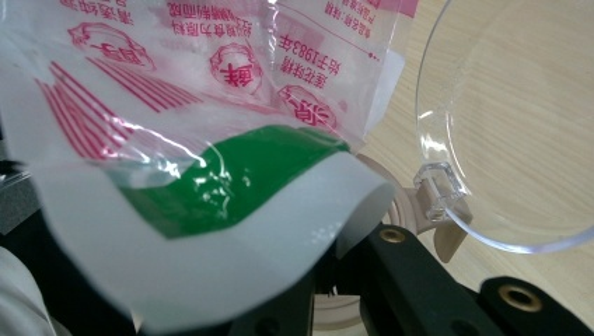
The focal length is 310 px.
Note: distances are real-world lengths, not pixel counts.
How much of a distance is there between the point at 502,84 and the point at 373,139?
0.454ft

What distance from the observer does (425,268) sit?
63 millimetres

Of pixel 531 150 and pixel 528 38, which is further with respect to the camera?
pixel 528 38

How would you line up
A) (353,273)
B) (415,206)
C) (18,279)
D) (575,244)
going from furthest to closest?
(18,279) > (575,244) > (415,206) > (353,273)

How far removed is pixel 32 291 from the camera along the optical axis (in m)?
0.279

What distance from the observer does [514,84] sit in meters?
0.283

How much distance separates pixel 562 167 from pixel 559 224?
51 millimetres

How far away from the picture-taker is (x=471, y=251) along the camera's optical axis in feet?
0.660

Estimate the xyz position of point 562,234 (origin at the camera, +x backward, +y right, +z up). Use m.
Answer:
(-0.200, 0.176, -0.044)

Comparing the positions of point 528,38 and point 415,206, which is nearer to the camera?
point 415,206

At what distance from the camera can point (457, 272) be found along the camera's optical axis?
195mm

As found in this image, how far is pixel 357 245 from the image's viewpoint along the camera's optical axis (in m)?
0.076

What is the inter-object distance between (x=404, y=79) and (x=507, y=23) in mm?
150

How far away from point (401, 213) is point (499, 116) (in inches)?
7.94

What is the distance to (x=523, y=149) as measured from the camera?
0.241 meters

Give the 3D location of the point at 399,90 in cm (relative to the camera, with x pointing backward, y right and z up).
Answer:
(-29.7, 10.1, 7.6)

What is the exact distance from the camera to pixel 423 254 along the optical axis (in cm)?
6.8

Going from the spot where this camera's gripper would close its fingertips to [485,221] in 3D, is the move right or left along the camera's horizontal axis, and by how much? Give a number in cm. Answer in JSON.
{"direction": "right", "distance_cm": 12.3}

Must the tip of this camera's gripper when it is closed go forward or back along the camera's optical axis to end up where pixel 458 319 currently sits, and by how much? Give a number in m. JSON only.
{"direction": "back", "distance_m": 0.062}

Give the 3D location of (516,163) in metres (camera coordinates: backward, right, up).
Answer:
(-0.235, 0.171, 0.004)

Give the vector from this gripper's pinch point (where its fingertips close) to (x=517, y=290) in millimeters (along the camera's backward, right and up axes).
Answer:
(53, 34, -18)

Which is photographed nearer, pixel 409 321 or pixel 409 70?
pixel 409 321

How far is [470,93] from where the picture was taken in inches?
11.15

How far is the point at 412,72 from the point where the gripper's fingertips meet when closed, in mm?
251

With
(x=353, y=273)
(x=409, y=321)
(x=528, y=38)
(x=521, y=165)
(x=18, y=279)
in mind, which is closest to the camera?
(x=409, y=321)

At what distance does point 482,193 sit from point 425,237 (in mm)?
59

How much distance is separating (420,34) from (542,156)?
7.38 inches
